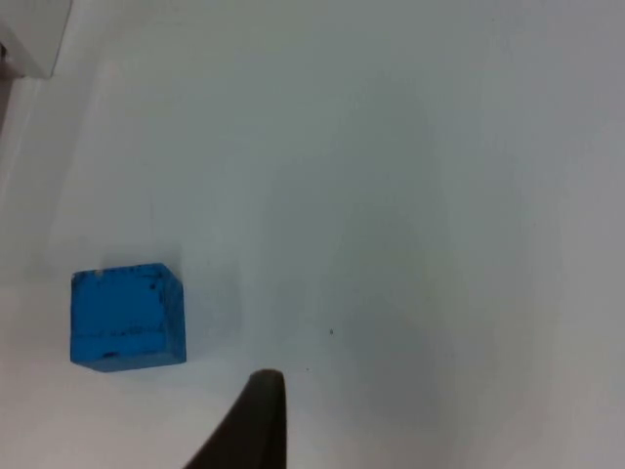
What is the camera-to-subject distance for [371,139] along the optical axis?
1.344ft

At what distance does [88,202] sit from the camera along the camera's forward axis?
393 mm

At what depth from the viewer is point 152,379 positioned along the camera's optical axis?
35.6cm

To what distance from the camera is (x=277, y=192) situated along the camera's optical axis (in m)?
0.396

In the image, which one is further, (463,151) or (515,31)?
(515,31)

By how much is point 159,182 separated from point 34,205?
0.267ft

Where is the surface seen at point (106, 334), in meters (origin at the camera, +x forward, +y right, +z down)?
(0.315, -0.107, 0.044)

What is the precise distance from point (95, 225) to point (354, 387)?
196 millimetres

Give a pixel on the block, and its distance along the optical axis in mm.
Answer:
(128, 314), 318 mm

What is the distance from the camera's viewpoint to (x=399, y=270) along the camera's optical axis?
14.91 inches

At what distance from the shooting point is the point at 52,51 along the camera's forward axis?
0.424 metres

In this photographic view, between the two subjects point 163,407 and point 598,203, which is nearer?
point 163,407

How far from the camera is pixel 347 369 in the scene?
35.8 centimetres

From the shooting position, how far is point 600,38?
437 millimetres

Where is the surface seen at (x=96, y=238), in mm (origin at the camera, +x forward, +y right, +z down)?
(385, -138, -8)

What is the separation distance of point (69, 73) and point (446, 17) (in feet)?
0.905

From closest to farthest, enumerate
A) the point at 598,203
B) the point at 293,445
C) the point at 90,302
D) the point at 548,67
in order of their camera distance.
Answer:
1. the point at 90,302
2. the point at 293,445
3. the point at 598,203
4. the point at 548,67

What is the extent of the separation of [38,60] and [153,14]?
9.0cm
